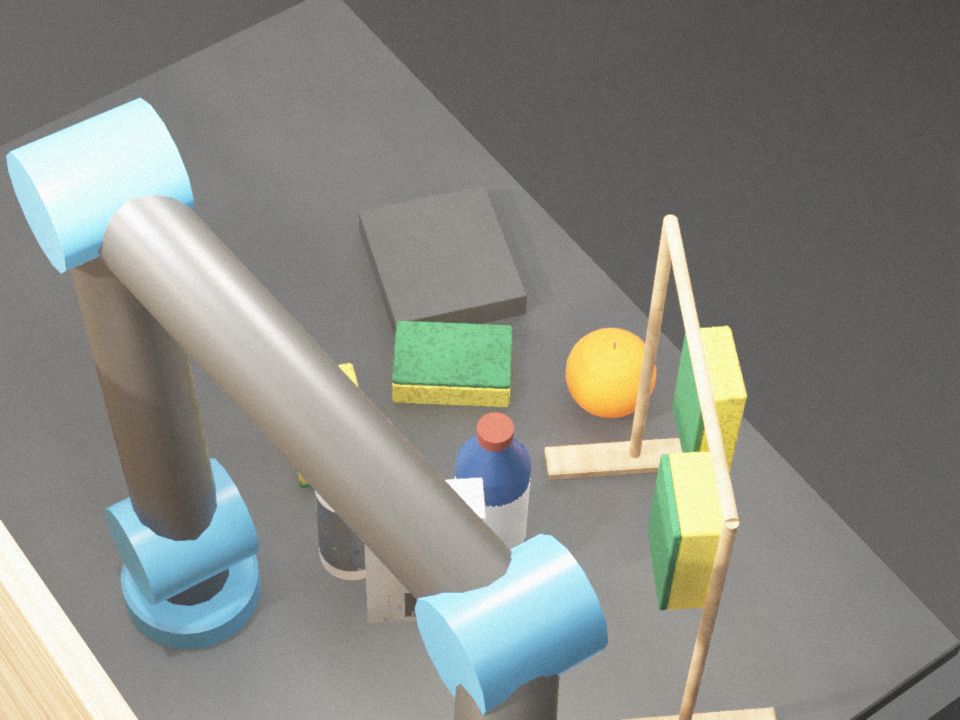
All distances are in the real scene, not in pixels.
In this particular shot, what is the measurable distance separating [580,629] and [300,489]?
1.815 feet

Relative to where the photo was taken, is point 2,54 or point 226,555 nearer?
point 226,555

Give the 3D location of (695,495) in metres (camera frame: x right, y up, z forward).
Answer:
(0.154, -0.097, 1.464)

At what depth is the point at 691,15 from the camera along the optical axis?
328.8 centimetres

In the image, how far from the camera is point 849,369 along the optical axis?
9.447ft

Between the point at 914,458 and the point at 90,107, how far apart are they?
127.1 centimetres

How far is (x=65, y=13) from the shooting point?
325.7cm

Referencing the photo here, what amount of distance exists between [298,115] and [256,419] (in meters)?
0.799

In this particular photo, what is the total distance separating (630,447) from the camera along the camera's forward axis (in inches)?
72.58

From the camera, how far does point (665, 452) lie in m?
1.857

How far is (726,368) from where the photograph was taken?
5.016 ft

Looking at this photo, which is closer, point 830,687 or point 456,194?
point 830,687

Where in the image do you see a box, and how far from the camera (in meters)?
(442, 260), 1.959 meters

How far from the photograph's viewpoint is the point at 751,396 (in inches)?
112.12

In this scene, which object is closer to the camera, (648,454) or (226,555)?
(226,555)

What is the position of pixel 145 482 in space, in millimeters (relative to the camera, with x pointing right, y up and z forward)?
(-260, -95, 1591)

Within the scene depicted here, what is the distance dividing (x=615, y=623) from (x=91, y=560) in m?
0.460

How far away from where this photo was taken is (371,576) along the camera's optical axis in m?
1.694
